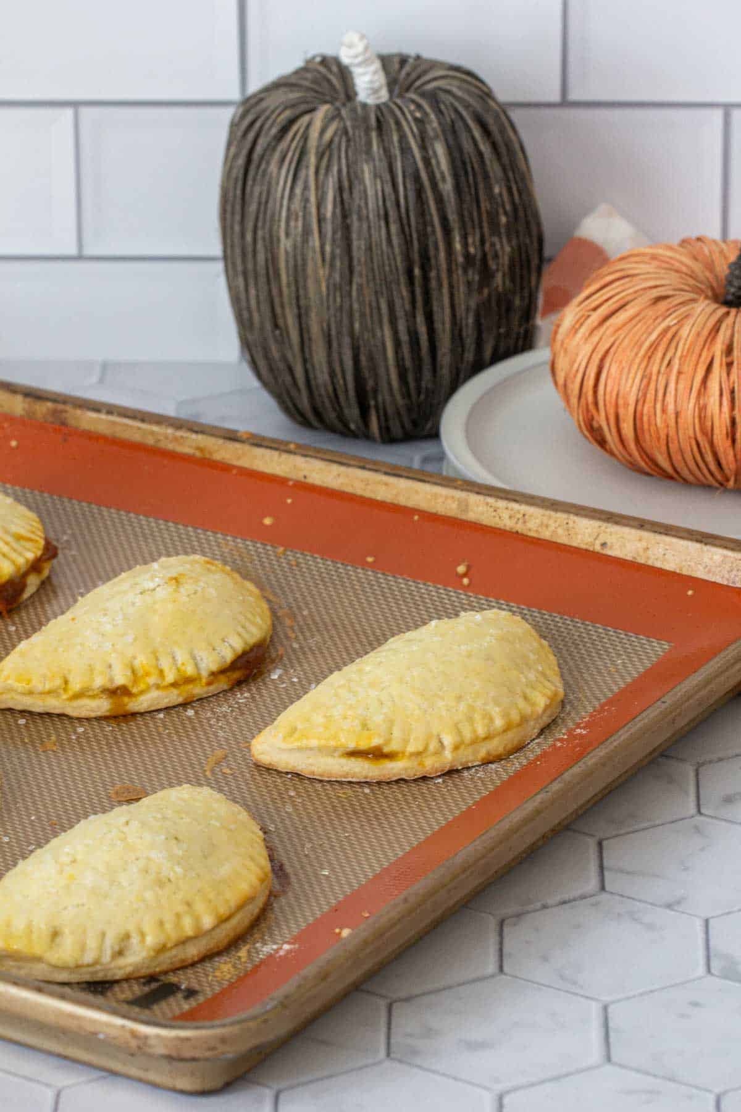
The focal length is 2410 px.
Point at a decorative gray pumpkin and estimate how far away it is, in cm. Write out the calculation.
Location: (378, 240)
Edge pixels: (361, 37), (381, 437)
Size in pixels = sqrt((381 - 361)**2 + (437 - 37)**2) = 400 px
Physical size ~ 23.0 cm
Distance from the camera = focal length * physical size / size in pixels = 2410 * 23.0 / 400 = 138.6 cm
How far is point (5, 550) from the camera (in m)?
1.17
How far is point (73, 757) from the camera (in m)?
1.07
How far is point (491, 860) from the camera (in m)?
0.98
